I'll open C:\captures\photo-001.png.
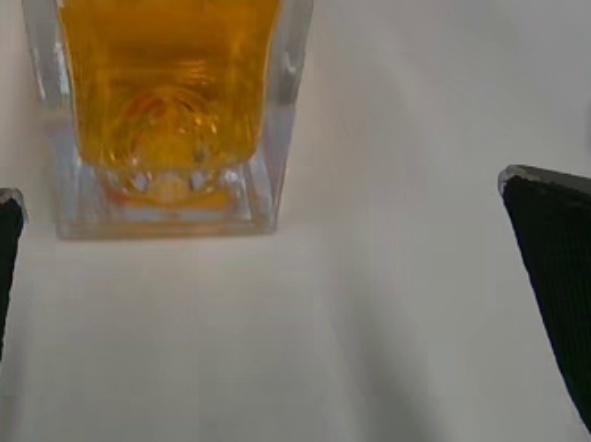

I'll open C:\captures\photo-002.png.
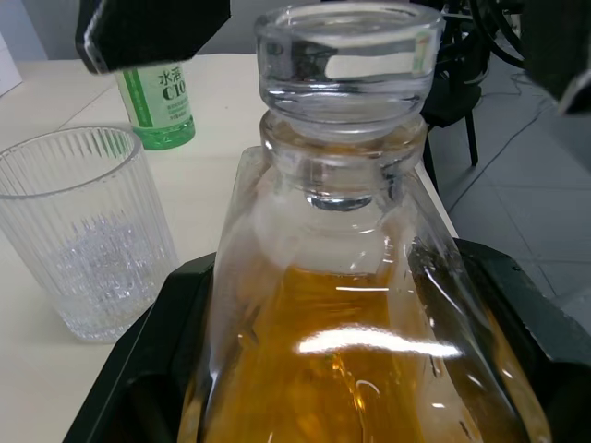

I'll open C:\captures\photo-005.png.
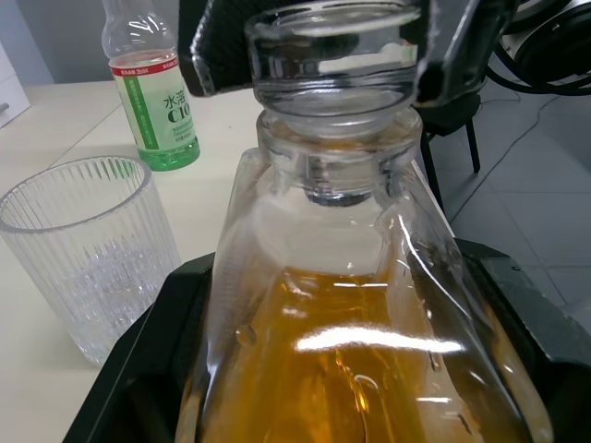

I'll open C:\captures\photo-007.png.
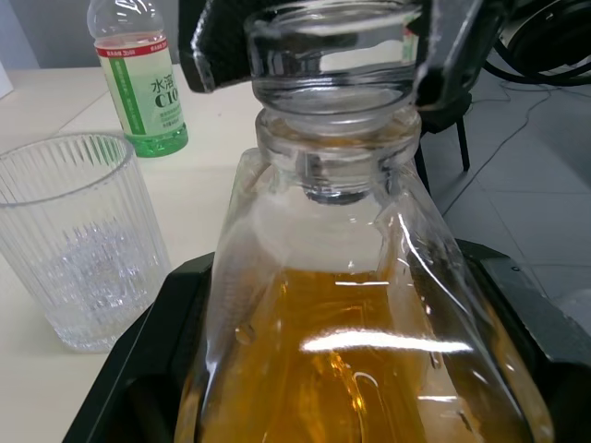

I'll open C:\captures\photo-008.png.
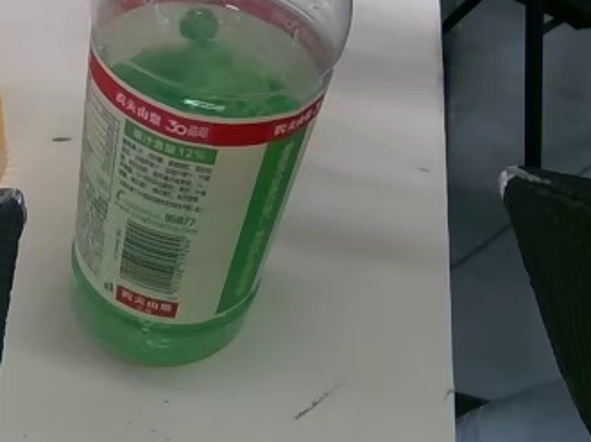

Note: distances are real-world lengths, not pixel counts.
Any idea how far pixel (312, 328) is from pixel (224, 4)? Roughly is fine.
5 in.
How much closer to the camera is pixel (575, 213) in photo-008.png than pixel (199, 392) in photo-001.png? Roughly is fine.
2 in.
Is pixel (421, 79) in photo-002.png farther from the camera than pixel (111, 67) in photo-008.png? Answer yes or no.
No.
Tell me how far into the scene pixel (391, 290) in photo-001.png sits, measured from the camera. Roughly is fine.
6 in.
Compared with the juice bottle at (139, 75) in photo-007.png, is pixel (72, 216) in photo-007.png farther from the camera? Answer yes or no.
No.
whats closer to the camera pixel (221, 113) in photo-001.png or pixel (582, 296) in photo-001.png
Pixel (582, 296) in photo-001.png.
